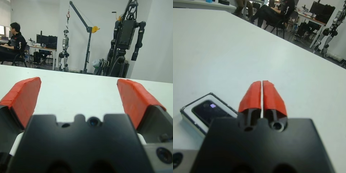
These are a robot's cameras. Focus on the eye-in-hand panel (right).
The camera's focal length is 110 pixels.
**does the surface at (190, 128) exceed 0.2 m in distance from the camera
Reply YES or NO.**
NO

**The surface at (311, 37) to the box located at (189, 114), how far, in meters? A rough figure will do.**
approximately 4.34 m

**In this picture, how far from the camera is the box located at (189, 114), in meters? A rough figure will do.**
approximately 0.14 m

